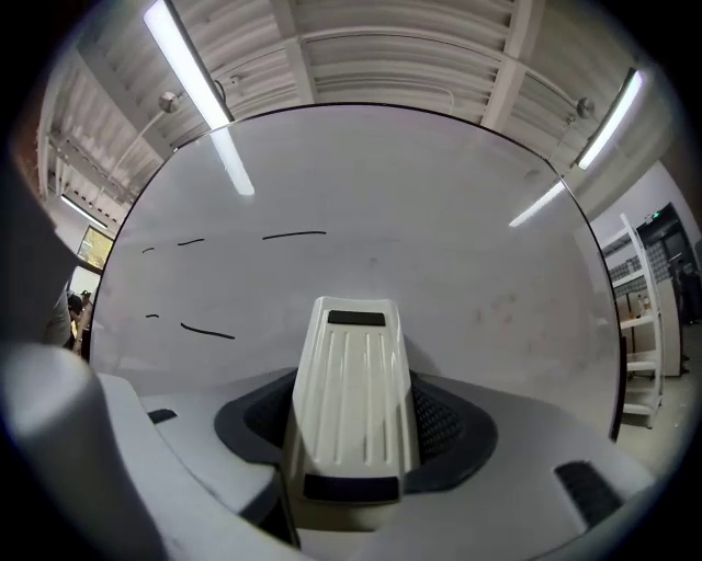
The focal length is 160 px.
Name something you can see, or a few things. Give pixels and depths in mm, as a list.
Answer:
- dashes (293, 233): 147 mm
- eraser (353, 384): 74 mm

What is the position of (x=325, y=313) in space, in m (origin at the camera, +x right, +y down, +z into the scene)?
(-0.016, 0.020, 0.098)

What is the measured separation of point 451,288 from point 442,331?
3.7 centimetres

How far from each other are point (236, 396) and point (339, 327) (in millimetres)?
103

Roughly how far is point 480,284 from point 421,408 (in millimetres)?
118

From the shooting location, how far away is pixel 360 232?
146 mm

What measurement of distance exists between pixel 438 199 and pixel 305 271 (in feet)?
0.52

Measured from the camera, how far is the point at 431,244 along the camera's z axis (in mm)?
141

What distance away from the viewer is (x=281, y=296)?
126mm

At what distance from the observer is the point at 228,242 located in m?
0.15

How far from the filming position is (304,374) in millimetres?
77

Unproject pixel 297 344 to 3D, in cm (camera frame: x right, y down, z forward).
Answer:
(-4.0, 4.7, 11.3)

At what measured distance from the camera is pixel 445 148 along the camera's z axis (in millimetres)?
207

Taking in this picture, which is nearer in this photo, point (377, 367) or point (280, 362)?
point (377, 367)

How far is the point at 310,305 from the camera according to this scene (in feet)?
0.40

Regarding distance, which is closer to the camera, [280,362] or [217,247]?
[280,362]

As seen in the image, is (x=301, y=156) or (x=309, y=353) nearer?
(x=309, y=353)

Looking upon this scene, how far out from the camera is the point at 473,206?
0.524 feet
